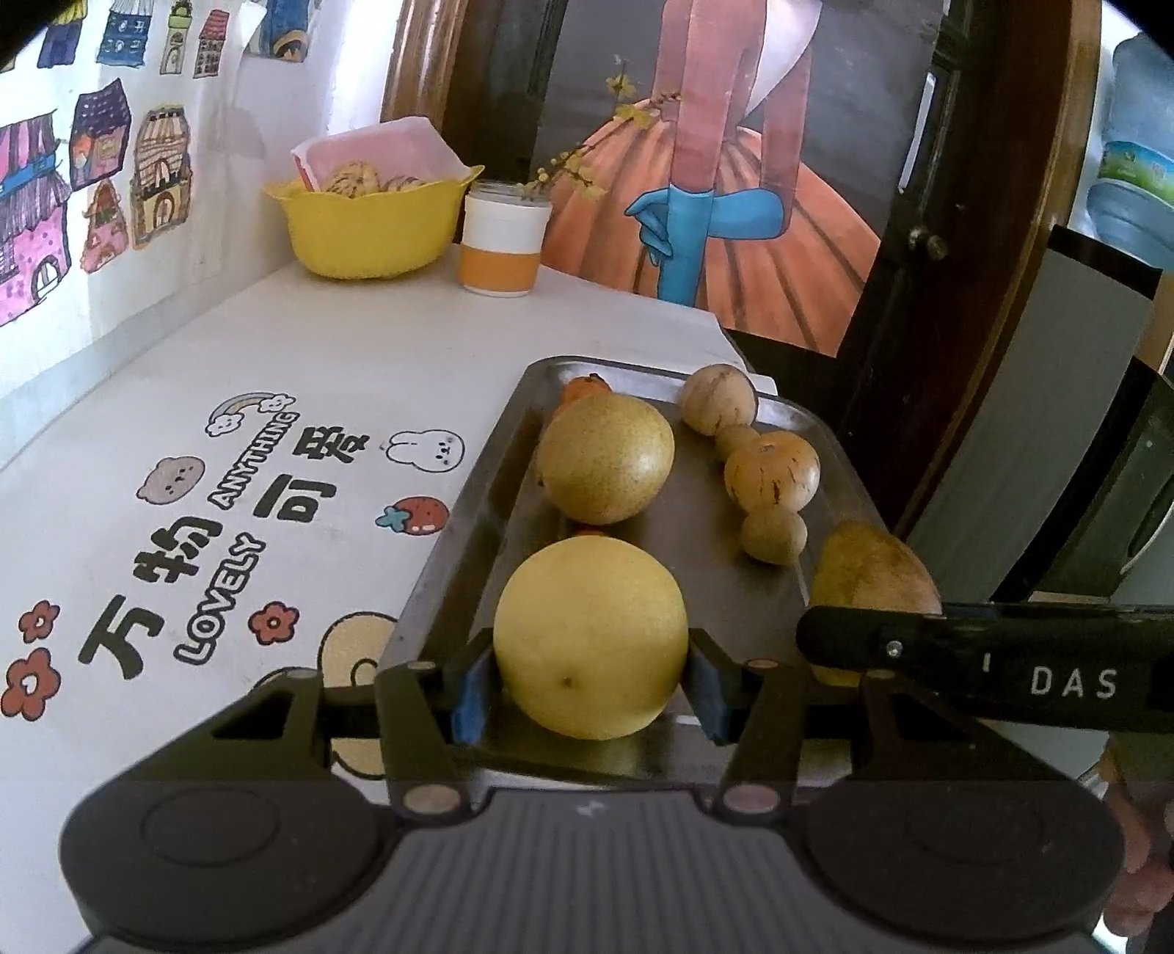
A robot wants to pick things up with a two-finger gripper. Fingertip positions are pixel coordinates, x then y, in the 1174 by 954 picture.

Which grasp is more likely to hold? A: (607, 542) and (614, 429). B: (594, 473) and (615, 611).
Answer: A

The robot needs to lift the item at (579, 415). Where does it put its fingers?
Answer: [[514, 467], [684, 479]]

